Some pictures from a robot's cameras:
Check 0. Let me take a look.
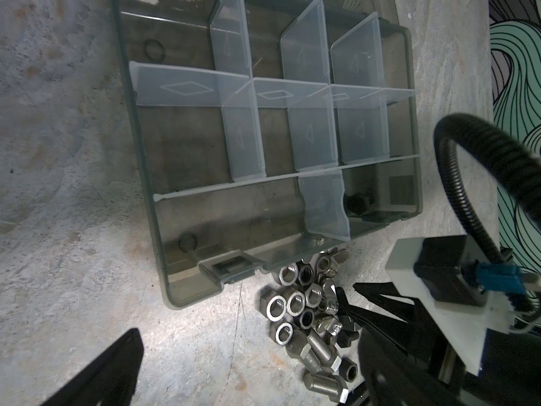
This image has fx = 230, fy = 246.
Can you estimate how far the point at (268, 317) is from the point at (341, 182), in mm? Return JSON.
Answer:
{"answer_mm": 132}
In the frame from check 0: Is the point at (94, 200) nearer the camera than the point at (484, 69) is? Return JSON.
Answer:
{"answer": true}
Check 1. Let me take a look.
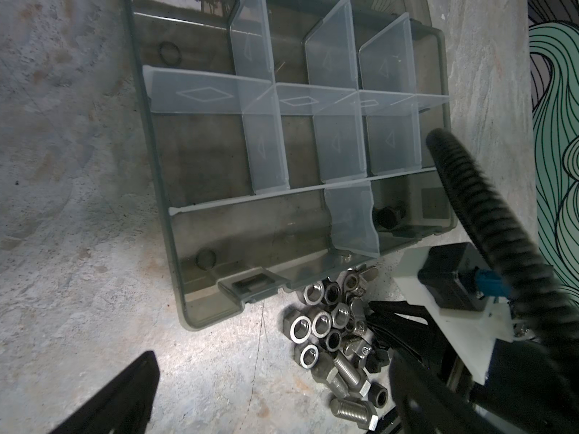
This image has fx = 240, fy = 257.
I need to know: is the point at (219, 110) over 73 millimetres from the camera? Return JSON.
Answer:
{"answer": true}
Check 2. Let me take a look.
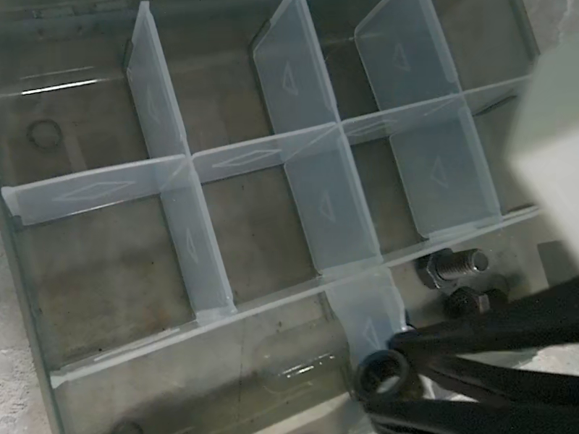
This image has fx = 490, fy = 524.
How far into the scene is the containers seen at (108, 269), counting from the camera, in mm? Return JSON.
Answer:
{"answer_mm": 222}
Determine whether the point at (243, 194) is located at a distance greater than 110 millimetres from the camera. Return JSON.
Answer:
{"answer": true}
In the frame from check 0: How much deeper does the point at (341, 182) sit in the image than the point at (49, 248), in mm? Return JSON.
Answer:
{"answer_mm": 62}
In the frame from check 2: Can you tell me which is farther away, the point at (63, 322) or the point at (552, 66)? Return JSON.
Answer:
{"answer": "point at (63, 322)"}
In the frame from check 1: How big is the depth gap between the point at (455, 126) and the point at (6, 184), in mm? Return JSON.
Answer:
{"answer_mm": 255}
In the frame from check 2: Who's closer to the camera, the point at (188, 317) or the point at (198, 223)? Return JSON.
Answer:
{"answer": "point at (198, 223)"}
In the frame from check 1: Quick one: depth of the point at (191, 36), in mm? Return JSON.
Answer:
{"answer_mm": 178}
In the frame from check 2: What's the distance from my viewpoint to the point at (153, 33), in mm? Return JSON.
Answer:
{"answer_mm": 196}
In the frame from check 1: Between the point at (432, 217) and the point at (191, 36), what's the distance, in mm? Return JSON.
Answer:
{"answer_mm": 300}
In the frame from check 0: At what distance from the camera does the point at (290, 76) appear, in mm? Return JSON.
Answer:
{"answer_mm": 226}
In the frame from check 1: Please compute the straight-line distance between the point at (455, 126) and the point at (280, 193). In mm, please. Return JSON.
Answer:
{"answer_mm": 357}
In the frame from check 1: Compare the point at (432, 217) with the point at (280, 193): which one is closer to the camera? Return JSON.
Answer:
{"answer": "point at (280, 193)"}
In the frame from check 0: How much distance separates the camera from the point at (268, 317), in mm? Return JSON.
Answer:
{"answer_mm": 213}
